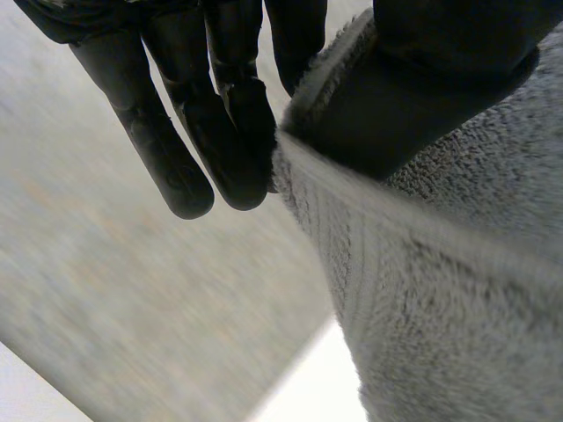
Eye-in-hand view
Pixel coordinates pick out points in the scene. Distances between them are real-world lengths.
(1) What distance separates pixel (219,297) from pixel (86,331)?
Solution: around 0.248 m
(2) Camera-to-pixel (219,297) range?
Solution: around 0.680 m
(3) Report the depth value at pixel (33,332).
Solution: around 0.619 m
